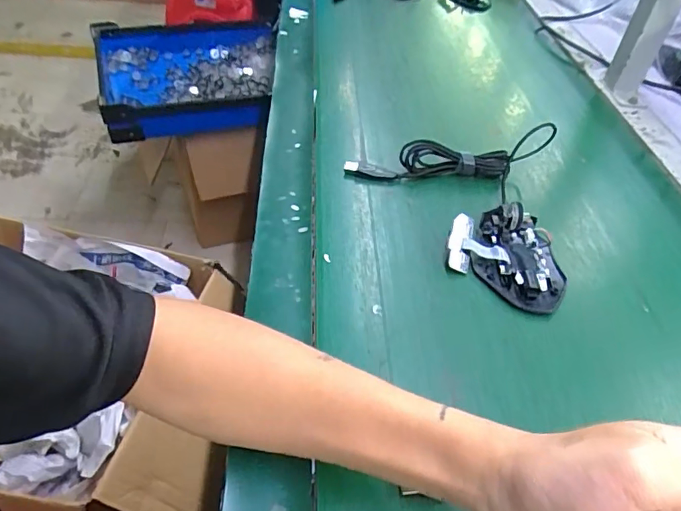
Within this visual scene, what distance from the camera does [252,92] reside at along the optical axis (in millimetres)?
1199

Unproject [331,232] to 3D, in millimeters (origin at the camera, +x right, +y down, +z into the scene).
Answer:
(-7, -21, 442)

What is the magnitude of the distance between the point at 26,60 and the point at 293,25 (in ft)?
5.539

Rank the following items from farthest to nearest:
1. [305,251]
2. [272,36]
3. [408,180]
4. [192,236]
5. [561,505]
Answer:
[192,236] > [272,36] > [408,180] > [305,251] > [561,505]

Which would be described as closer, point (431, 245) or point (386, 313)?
point (386, 313)

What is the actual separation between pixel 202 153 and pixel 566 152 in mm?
821

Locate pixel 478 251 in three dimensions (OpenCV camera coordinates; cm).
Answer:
(11.8, -0.3, 41.3)

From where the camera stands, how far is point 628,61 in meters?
0.631

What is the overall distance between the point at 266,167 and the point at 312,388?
11.28 inches

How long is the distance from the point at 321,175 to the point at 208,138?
0.752 metres

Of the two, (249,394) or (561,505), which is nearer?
(561,505)

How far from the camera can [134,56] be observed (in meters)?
1.296

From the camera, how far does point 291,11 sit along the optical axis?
761mm

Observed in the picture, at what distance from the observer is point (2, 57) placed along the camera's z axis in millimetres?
1985

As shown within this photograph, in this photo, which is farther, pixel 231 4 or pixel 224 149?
pixel 231 4

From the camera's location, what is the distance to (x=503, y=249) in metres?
0.416

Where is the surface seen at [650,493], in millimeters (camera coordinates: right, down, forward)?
(107, 82, 163)

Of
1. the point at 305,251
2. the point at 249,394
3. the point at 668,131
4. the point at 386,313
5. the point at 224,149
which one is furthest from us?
the point at 224,149

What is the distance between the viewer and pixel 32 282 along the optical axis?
236mm

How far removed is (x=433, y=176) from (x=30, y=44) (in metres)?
2.385

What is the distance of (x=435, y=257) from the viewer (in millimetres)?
416

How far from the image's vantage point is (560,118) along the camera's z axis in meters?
0.728

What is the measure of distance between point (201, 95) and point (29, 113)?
3.073 ft
